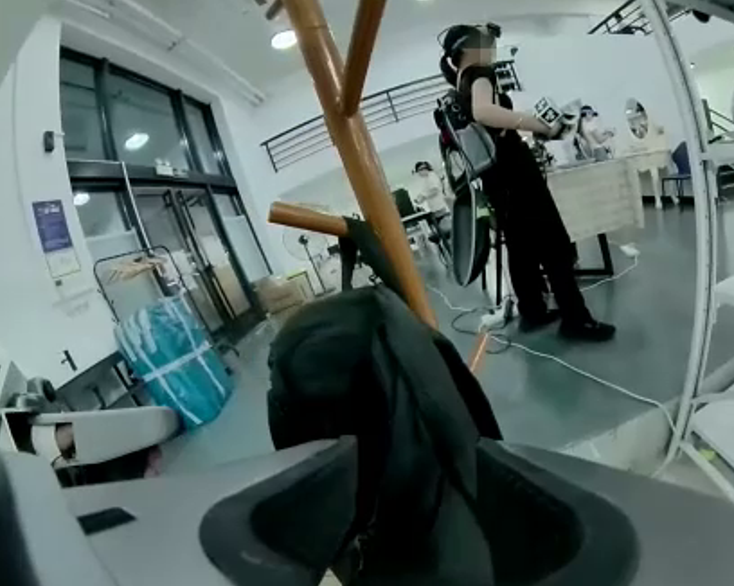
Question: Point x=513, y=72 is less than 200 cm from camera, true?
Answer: no

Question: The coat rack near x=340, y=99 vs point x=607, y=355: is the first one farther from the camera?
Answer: no

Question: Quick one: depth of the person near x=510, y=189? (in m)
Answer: 0.981

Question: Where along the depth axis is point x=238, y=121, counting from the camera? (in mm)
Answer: 5003

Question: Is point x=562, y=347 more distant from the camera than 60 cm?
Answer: yes

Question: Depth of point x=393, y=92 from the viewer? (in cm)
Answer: 527.4

